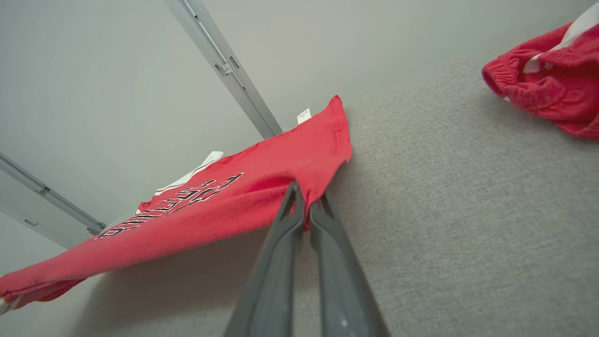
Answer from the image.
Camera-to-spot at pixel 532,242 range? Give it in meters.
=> 0.130 m
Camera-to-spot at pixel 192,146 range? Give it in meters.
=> 0.809 m
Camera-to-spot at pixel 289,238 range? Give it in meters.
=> 0.073 m
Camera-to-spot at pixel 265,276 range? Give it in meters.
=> 0.062 m
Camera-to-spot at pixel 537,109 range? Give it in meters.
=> 0.167 m
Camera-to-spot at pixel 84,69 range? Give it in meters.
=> 0.649 m
